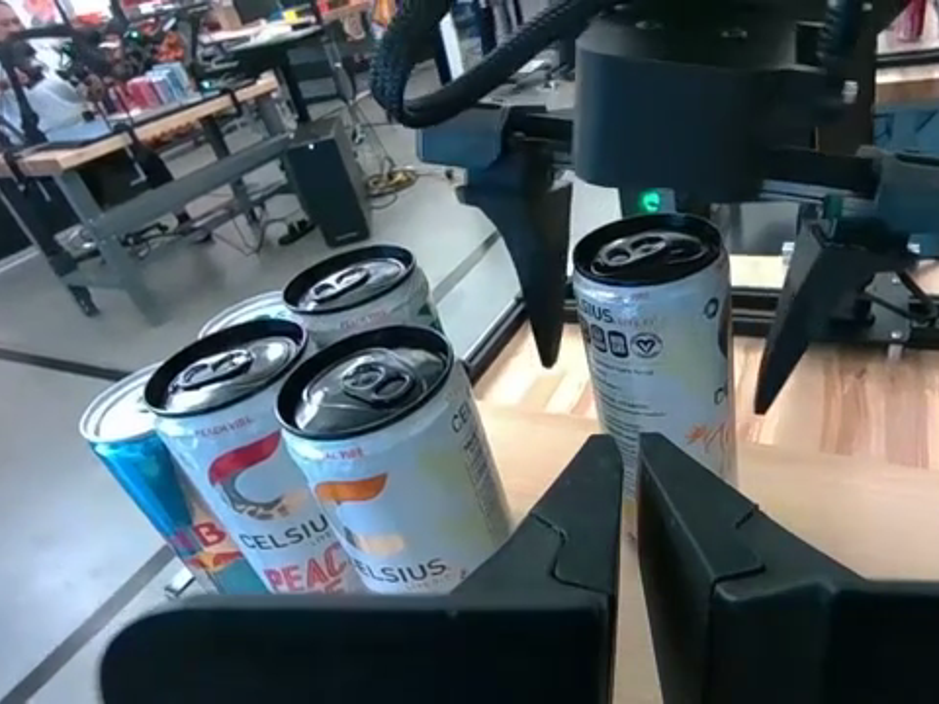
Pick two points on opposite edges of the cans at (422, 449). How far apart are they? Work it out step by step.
Actual size: about 5.0 cm
Edges: (324, 505), (477, 419)
Size in pixels = sqrt((477 - 324)^2 + (505 - 419)^2) = 176 px
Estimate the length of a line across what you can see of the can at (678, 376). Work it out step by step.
Actual size: about 5.2 cm
Edges: (594, 389), (731, 368)
Size in pixels = sqrt((731 - 594)^2 + (389 - 368)^2) = 139 px
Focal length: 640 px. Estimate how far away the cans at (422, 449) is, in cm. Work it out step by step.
Distance = focal length * actual size / size in pixels = 640 * 5.0 / 176 = 18.2 cm
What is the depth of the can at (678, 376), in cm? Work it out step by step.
Distance = focal length * actual size / size in pixels = 640 * 5.2 / 139 = 23.9 cm
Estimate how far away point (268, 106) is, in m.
3.567
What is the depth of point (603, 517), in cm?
7.3
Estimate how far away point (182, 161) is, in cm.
350.3
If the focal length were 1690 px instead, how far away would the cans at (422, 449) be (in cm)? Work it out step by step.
Distance = focal length * actual size / size in pixels = 1690 * 5.0 / 176 = 48.0 cm
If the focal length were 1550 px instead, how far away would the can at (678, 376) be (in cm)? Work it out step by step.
Distance = focal length * actual size / size in pixels = 1550 * 5.2 / 139 = 58.0 cm
